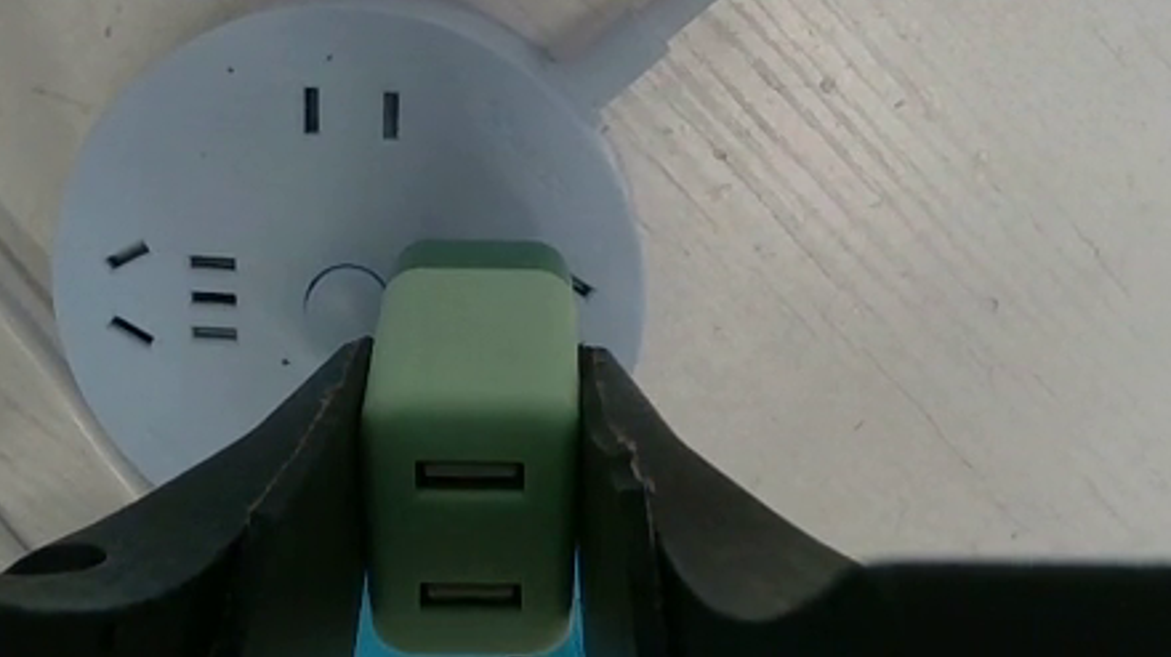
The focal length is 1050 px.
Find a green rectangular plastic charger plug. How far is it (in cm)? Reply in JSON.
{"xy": [472, 408], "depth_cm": 12.1}
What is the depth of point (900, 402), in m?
0.213
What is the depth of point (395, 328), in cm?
13.2
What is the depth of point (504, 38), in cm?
17.8
